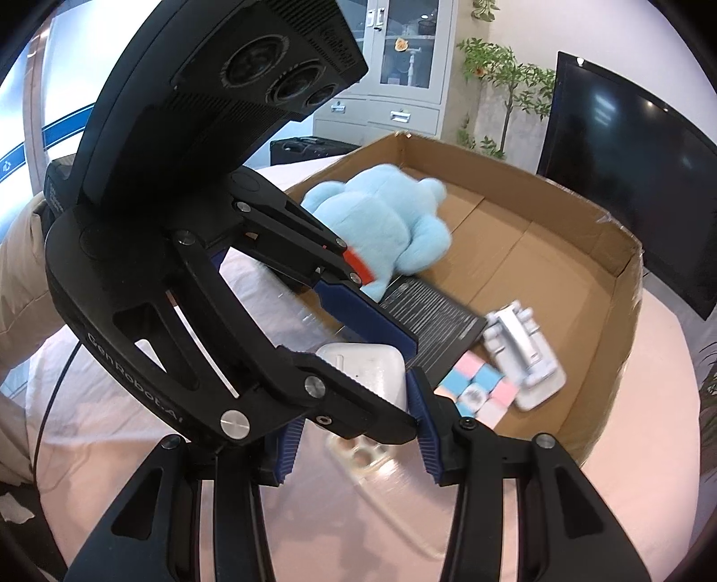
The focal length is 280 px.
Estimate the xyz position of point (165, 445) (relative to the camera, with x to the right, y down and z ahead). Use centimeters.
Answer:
(-5.9, 4.7, 6.1)

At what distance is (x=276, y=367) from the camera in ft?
0.227

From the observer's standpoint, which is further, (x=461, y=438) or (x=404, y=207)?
(x=404, y=207)

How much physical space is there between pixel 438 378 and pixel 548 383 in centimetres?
12.3

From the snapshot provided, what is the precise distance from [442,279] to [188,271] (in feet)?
0.955

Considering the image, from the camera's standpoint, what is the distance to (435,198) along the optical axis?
0.989ft

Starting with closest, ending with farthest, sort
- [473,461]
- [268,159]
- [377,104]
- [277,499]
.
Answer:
1. [473,461]
2. [277,499]
3. [377,104]
4. [268,159]

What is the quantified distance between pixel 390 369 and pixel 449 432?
4.5 centimetres

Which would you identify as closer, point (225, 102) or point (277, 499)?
point (225, 102)

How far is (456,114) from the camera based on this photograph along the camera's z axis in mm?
901

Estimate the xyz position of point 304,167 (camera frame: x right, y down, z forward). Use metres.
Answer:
(-0.156, -0.394, 0.771)

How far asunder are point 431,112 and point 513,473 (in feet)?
3.805

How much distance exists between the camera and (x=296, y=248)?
0.423ft

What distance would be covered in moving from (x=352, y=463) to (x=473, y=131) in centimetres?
136.4

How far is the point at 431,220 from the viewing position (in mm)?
276

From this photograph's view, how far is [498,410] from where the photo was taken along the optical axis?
0.548ft

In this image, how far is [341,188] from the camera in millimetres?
316

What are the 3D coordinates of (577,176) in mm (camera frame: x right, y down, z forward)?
(832, -444, 701)

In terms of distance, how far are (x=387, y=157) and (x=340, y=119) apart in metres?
1.023

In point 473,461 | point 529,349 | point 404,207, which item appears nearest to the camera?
point 473,461

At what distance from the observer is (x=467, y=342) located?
0.702 feet

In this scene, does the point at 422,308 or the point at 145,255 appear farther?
the point at 422,308

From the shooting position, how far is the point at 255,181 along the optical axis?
13.2 centimetres
